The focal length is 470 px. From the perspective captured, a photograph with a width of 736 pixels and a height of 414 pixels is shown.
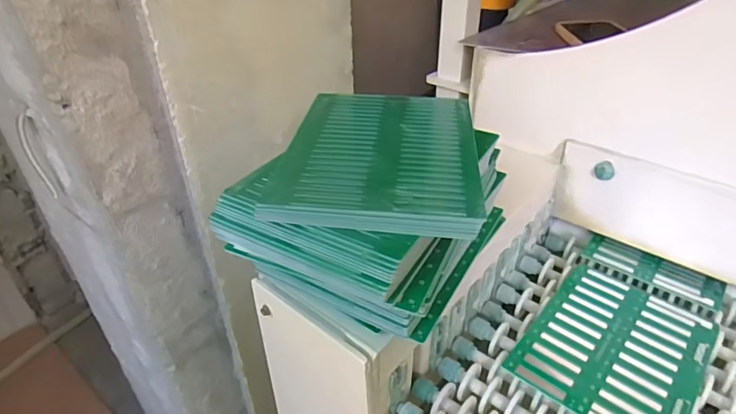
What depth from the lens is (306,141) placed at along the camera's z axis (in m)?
0.40

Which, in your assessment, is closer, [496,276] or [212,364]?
[496,276]

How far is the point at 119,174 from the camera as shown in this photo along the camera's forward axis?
56.3 cm

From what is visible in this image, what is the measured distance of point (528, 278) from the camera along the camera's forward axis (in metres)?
0.61

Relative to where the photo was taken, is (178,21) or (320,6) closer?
(178,21)

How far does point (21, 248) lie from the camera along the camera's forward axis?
169.0cm

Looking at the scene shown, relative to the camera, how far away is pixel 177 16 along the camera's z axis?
1.747ft

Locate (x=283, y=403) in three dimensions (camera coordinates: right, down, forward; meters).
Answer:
(-0.103, 0.240, 0.567)

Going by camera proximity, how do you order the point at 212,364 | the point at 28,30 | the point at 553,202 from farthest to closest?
the point at 212,364
the point at 553,202
the point at 28,30

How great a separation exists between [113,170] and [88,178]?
0.093 feet

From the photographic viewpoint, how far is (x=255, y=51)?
24.98 inches

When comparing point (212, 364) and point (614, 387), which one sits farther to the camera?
point (212, 364)

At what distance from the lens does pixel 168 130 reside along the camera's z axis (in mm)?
597

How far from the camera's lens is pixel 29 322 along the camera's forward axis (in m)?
1.82

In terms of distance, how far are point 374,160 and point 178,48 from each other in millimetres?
324

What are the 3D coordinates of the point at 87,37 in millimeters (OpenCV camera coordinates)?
(-291, -176, 482)

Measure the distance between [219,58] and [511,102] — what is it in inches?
15.55

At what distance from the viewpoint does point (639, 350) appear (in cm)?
49.1

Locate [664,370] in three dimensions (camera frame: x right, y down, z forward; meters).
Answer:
(0.302, 0.167, 0.474)

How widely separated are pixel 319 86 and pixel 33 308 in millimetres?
1716

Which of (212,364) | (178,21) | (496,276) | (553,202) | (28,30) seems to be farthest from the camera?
(212,364)

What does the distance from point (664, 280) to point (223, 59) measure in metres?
0.63

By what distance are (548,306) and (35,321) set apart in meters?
2.01
